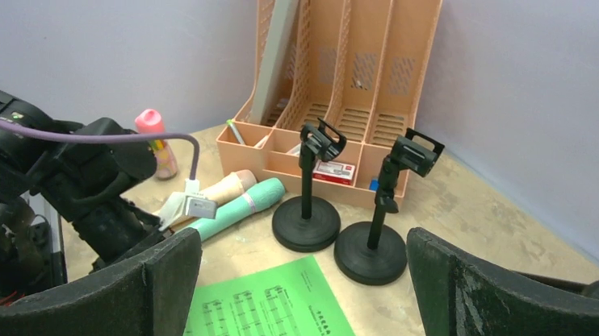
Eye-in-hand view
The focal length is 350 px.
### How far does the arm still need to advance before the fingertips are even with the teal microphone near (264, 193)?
around 28.7 cm

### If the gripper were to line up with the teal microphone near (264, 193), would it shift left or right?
left

